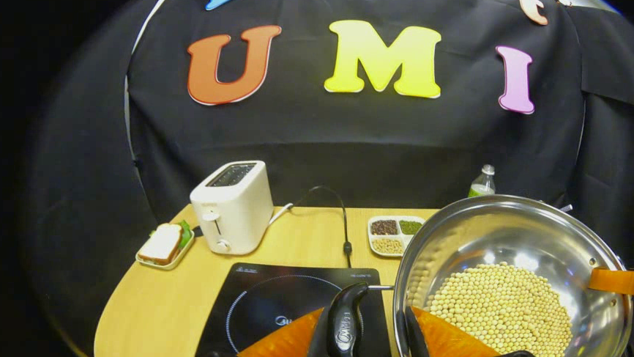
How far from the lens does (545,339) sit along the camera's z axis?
81 mm

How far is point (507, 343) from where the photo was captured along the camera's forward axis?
99mm

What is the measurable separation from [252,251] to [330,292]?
24.3 centimetres

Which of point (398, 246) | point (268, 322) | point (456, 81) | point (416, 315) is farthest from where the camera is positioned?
point (456, 81)

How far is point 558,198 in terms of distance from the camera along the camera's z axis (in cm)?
61.0

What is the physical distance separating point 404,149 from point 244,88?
55.8 cm

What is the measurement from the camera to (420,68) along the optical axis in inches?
23.96

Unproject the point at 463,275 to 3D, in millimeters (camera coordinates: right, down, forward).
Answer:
(142, 107, 179)

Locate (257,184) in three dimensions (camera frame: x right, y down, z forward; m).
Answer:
(-0.141, 0.012, 0.539)

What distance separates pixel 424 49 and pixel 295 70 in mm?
405

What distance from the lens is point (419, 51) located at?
1.943ft

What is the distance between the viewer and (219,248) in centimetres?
45.4

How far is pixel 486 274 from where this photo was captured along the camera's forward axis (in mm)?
172

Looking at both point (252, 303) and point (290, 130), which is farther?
point (290, 130)

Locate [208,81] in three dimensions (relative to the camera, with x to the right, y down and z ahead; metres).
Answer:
(-0.388, -0.377, 0.673)

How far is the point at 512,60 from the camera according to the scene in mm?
526

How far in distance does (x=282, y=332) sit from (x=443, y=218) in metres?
0.166

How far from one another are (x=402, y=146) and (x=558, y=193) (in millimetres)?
814

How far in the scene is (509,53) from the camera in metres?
0.519

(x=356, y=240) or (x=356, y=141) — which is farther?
(x=356, y=141)

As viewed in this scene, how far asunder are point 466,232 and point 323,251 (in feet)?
1.152

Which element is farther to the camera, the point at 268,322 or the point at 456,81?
the point at 456,81

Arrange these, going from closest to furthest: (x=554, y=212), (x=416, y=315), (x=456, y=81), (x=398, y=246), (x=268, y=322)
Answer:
1. (x=416, y=315)
2. (x=554, y=212)
3. (x=268, y=322)
4. (x=398, y=246)
5. (x=456, y=81)
